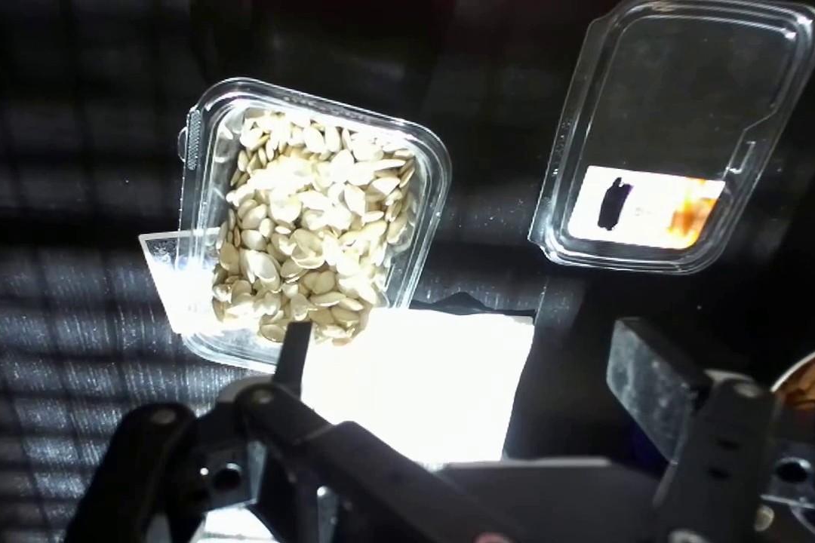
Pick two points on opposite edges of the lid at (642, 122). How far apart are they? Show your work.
True span ≈ 13.8 cm
Opposite edges: (567, 100), (766, 159)
Span in the image = √((766 − 567)² + (159 − 100)²) = 208 px
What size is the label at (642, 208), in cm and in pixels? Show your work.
True span ≈ 9.2 cm
Opposite edges: (576, 200), (708, 216)
Span in the image = √((708 − 576)² + (216 − 200)²) = 133 px
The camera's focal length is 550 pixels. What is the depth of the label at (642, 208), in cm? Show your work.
Distance = focal length × true span ÷ span in the image = 550 × 9.2 ÷ 133 = 38.0 cm
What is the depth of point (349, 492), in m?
0.083
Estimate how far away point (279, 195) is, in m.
0.337
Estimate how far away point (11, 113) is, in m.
0.364
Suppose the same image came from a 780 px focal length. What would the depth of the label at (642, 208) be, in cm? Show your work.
Distance = focal length × true span ÷ span in the image = 780 × 9.2 ÷ 133 = 54.0 cm
